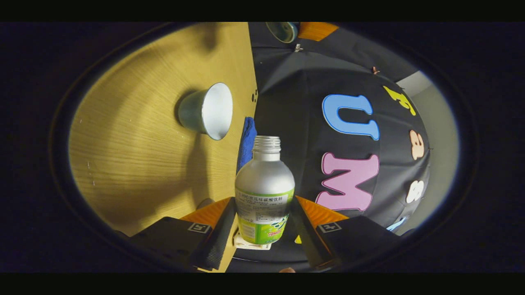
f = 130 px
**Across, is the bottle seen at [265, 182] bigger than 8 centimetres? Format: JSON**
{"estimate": false}

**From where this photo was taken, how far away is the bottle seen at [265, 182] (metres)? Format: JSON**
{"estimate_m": 0.109}

